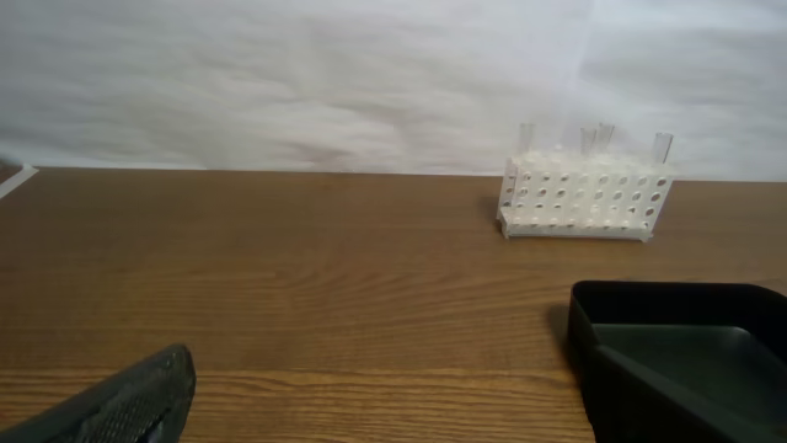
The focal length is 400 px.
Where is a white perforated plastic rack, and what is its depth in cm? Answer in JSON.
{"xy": [585, 192], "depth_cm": 45.2}
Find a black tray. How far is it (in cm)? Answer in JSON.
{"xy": [679, 343], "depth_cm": 33.4}
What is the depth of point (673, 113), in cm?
59.5
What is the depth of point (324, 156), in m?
0.631
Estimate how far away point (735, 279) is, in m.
0.419
